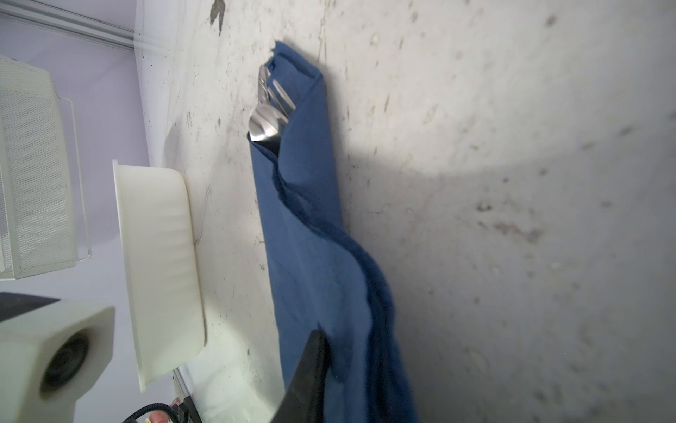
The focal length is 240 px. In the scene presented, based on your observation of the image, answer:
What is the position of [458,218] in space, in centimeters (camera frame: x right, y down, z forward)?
(3.4, 0.4, 6.4)

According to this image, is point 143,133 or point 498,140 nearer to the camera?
point 498,140

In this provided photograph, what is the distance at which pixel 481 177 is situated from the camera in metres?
0.059

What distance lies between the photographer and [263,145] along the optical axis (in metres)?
0.103

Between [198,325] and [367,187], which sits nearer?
[367,187]

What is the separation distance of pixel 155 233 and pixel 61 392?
19.6cm

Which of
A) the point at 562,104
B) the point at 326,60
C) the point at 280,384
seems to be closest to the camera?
the point at 562,104

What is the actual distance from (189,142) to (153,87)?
0.255 meters

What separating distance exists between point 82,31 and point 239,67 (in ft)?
2.247

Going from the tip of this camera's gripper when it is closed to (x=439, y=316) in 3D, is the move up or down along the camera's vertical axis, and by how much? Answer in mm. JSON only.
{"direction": "up", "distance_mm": 19}

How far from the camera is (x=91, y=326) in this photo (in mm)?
93

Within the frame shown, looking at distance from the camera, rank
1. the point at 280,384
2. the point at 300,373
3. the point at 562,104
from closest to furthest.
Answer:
the point at 562,104 → the point at 300,373 → the point at 280,384

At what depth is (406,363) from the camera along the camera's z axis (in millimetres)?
82

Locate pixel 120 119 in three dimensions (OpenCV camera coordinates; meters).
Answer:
(-0.511, -0.190, 0.567)

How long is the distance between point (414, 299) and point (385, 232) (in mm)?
22

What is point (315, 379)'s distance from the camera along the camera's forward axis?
0.068 meters

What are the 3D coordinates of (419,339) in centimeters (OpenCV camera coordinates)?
(2.8, 4.1, 7.7)

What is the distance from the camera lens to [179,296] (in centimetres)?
26.7

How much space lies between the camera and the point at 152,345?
0.796ft

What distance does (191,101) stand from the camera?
247 millimetres

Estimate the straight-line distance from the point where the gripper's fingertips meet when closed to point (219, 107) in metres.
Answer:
0.179

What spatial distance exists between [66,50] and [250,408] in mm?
773

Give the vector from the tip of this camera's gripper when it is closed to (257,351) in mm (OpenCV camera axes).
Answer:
(-56, 52, 82)

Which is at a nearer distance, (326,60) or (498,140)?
(498,140)

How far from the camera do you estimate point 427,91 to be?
0.219 feet

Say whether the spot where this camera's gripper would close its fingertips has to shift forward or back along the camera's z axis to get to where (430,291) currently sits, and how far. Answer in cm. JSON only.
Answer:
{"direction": "back", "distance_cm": 2.2}

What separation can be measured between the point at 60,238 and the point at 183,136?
0.351 m
